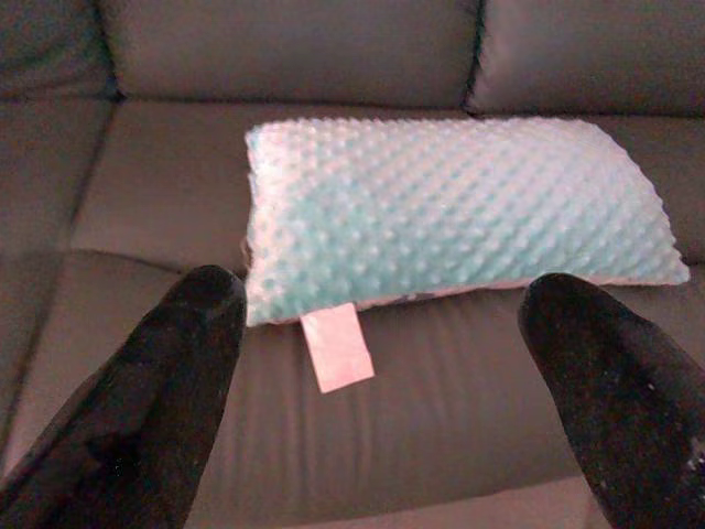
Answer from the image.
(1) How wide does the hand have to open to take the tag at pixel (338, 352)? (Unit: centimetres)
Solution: About 4.6 cm, judging by the image.
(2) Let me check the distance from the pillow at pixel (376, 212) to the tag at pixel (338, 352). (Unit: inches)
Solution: They're about 4.9 in apart.
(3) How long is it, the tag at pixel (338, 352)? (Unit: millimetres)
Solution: Roughly 66 mm.
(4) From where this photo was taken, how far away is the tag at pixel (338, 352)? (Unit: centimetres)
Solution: That's 37.7 cm.
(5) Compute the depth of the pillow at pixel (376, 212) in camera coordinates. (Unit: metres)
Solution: Depth: 0.389 m.
